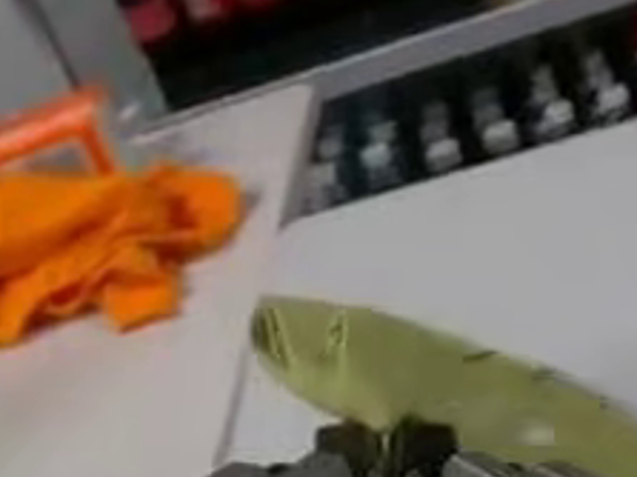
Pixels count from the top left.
how about point (484,27), is it farther than 40 cm from the camera
Format: JSON Answer: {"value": true}
Nearer to camera: point (167,95), or point (187,355)? Format: JSON Answer: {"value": "point (187,355)"}
How much distance separates the camera from point (378,104)? Measure in centimetres. Format: JSON Answer: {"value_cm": 129.5}
